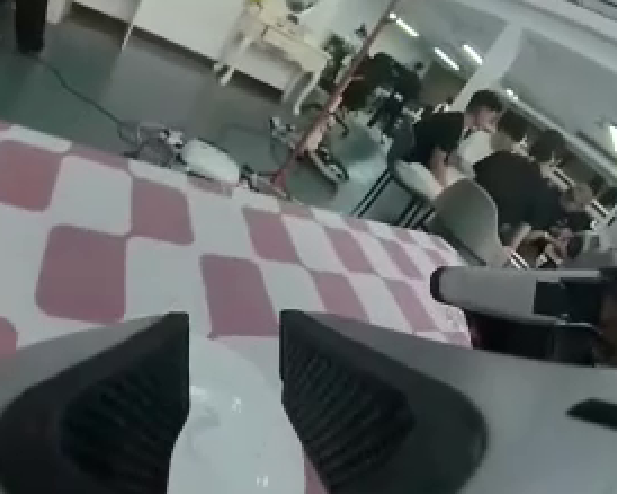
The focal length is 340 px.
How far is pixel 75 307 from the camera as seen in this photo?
7.98 inches

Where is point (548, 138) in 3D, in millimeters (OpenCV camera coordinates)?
(1213, -457, 1531)

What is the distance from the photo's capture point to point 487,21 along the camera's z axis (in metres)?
4.004

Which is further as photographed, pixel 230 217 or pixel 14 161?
pixel 230 217

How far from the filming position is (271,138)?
272.4 cm

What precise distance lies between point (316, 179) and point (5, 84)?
2.230 metres

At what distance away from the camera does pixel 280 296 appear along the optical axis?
34.8 cm

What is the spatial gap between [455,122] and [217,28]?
2472mm

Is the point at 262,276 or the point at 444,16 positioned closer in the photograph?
the point at 262,276

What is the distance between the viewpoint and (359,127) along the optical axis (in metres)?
4.815

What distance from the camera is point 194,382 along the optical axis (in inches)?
8.84

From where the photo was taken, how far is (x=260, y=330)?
0.302 m

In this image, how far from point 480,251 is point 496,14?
3.749 metres

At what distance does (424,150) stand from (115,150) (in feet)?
6.548

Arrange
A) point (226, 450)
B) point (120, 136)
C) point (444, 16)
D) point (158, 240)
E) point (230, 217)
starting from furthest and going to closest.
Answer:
point (444, 16) → point (120, 136) → point (230, 217) → point (158, 240) → point (226, 450)

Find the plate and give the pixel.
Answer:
(226, 468)

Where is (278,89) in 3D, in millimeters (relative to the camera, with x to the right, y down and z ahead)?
(-316, -1860, 3747)

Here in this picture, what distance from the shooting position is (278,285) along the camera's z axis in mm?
355
